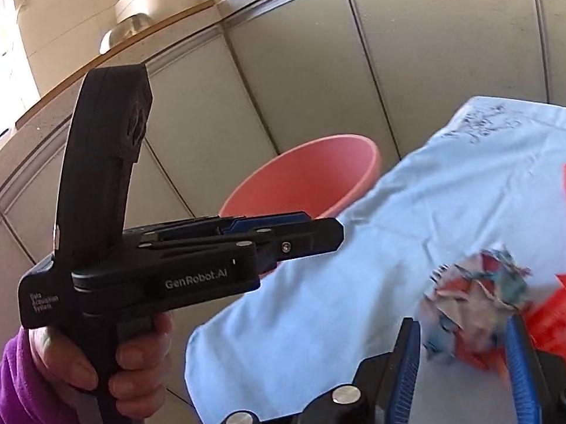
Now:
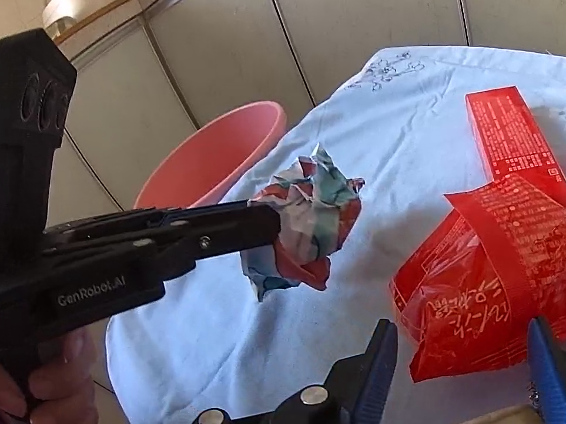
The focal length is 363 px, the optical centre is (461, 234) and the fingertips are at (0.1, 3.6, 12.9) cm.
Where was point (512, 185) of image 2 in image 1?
out of view
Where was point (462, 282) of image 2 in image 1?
out of view
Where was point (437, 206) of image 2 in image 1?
[538, 274]
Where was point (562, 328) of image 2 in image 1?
out of view
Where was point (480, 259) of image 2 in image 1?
out of view
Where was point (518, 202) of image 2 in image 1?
out of view
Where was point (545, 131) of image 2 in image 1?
out of view
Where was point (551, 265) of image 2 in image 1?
out of view
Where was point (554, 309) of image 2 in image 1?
out of view
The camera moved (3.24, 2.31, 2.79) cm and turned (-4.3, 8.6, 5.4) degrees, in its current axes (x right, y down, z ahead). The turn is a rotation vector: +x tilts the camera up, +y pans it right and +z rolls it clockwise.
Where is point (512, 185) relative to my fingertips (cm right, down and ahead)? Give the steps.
In image 1: out of view, so can't triangulate
Depth by eye: about 17.1 cm
Right of the camera = (x - centre x) * depth / focal length = (512 - 461) * 17.1 / 363 = 2.4 cm
Down from the camera = (y - centre y) * depth / focal length = (185 - 234) * 17.1 / 363 = -2.3 cm
Offset = (right, down, depth) - fingertips = (2.4, -2.3, 17.1) - (0.1, 3.6, 12.9) = (2.3, -5.9, 4.2) cm
If I closed now, would that point be between the fingertips? no
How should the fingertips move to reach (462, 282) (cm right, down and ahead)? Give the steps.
In image 1: out of view, so can't triangulate
Depth by eye: about 13.5 cm
Right of the camera = (x - centre x) * depth / focal length = (462 - 461) * 13.5 / 363 = 0.0 cm
Down from the camera = (y - centre y) * depth / focal length = (282 - 234) * 13.5 / 363 = 1.8 cm
Offset = (right, down, depth) - fingertips = (0.0, 1.8, 13.5) - (0.1, 3.6, 12.9) = (-0.1, -1.8, 0.6) cm
If I closed now, would that point be between the fingertips? maybe
